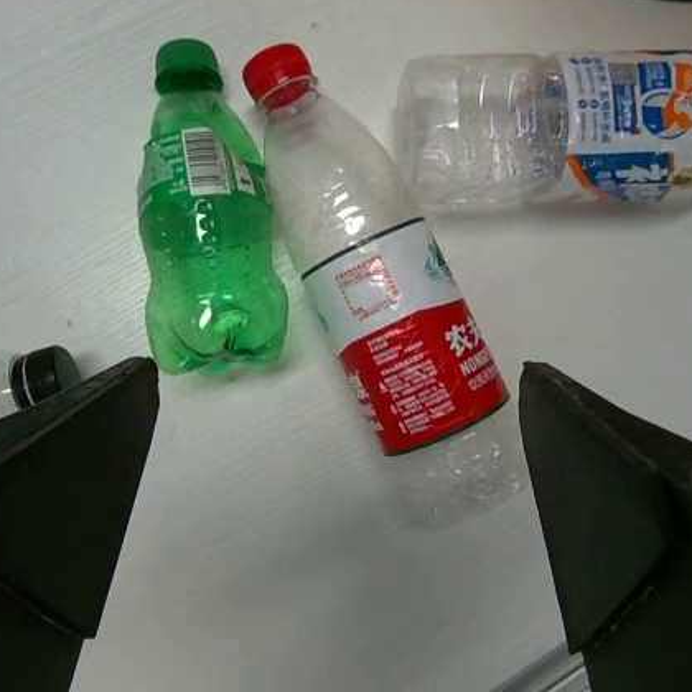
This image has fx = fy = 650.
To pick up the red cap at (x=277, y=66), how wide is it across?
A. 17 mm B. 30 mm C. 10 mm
B.
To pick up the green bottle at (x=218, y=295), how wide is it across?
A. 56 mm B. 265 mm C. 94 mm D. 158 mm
A.
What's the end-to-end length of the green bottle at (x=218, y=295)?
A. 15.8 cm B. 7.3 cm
A.
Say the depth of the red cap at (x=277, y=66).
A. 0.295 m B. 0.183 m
A.
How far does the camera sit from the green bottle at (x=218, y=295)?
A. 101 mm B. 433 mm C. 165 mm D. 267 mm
D.
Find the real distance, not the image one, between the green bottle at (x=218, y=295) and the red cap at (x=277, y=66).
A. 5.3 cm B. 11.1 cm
B.
